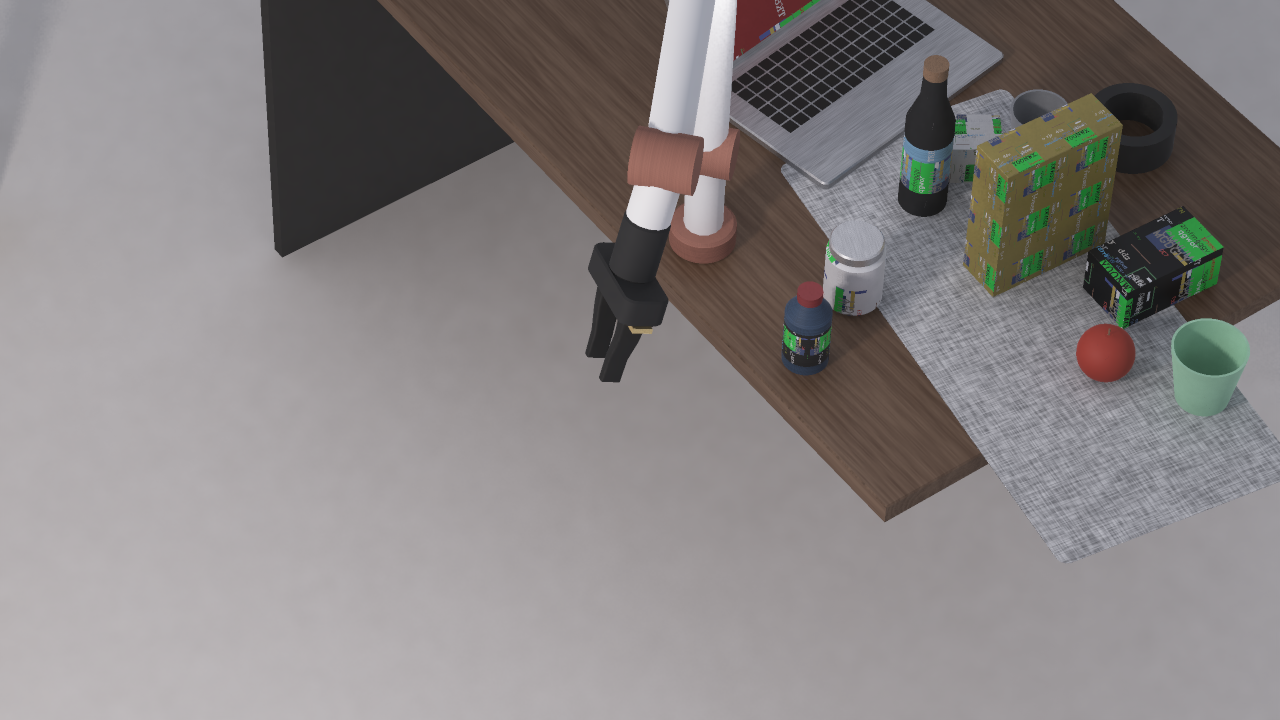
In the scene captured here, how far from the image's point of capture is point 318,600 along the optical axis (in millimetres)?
5755

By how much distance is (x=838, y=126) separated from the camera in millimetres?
5319

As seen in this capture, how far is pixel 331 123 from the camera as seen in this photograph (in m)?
6.04

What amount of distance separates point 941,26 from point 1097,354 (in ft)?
1.99

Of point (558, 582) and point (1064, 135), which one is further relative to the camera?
point (558, 582)

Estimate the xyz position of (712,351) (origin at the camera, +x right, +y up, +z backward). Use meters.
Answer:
(0.102, 0.012, -6.065)

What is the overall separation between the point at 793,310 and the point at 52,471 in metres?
1.34

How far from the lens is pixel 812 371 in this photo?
5061 millimetres

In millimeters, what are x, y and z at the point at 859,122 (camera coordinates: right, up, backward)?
(271, 293, -5324)

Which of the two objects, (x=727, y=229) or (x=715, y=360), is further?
(x=715, y=360)

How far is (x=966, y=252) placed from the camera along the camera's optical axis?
16.943ft

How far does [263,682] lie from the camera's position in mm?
5662

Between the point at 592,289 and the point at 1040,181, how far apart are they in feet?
4.02

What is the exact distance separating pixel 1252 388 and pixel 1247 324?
0.395 ft

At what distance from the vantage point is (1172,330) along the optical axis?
5.12m

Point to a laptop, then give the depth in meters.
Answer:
(841, 76), 5.375 meters

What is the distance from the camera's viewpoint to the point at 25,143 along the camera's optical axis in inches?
248.05

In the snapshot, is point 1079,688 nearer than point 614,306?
No
